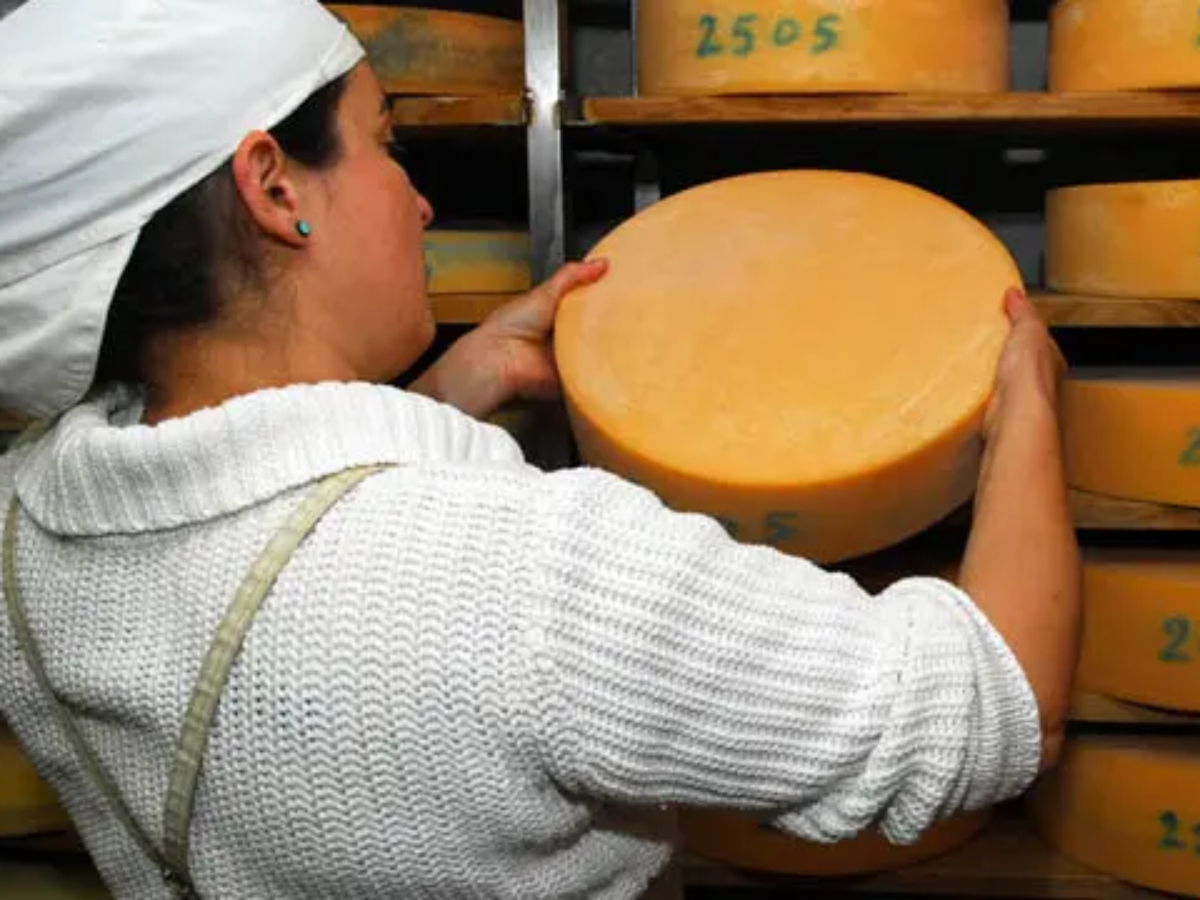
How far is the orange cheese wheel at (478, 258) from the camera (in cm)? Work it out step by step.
Endpoints: (426, 261), (529, 261)
Physical span ≈ 13.8 cm
Span in the image = 529 − 426 = 103 px
Focal length ≈ 1410 px
Distance = focal length × physical span / span in the image = 1410 × 13.8 / 103 = 188.9 cm
